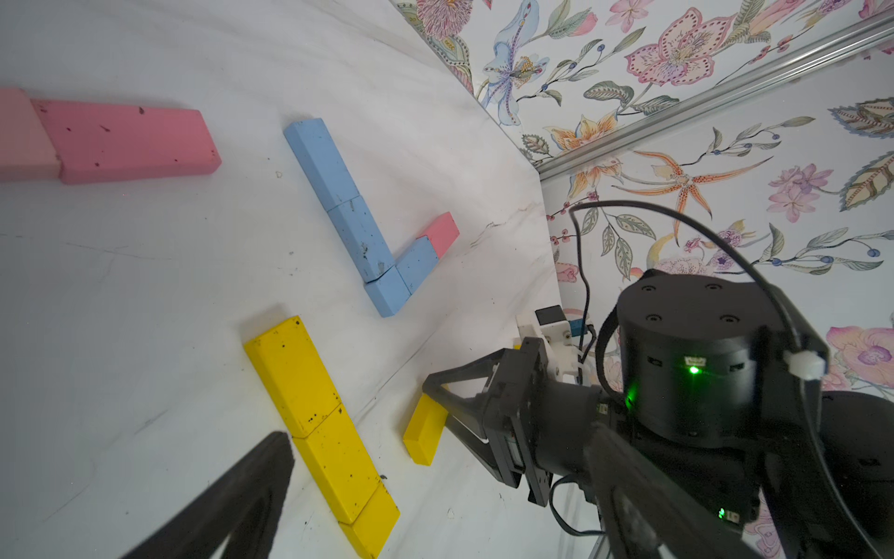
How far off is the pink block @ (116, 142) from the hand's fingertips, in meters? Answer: about 0.19 meters
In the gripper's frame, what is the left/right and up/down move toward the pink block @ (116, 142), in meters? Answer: left: 0.15 meters, up: 0.07 meters
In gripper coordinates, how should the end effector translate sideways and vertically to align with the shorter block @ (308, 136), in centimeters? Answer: left: 10 centimeters, up: 7 centimeters
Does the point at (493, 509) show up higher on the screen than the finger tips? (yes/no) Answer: no
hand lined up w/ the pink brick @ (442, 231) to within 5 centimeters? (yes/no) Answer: yes
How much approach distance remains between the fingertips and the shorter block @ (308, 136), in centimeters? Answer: about 18 centimeters
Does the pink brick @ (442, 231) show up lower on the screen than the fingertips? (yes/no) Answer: no
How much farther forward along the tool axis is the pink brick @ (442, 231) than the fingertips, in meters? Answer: about 0.26 meters
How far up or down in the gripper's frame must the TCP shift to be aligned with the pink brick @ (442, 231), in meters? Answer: down: 0.03 meters
